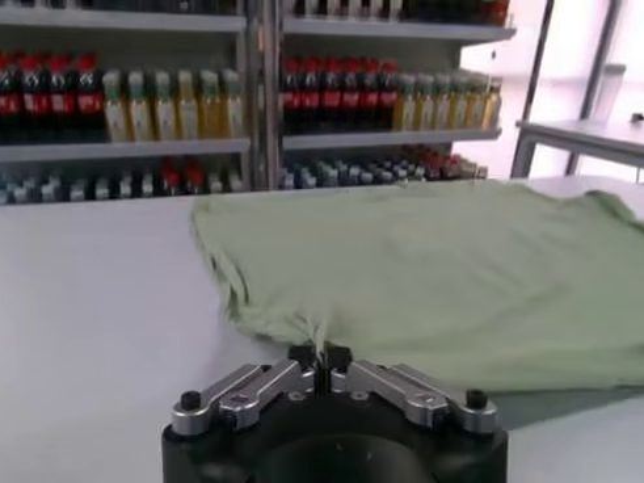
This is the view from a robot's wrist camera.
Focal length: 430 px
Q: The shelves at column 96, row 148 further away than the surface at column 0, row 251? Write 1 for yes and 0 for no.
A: 1
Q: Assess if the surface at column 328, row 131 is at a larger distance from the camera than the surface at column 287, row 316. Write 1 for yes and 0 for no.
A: 1
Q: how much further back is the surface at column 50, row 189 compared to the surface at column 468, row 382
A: approximately 0.97 meters
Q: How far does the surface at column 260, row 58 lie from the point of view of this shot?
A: approximately 1.26 meters
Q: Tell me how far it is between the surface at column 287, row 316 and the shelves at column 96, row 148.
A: approximately 1.15 meters
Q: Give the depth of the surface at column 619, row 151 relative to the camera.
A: approximately 1.26 meters
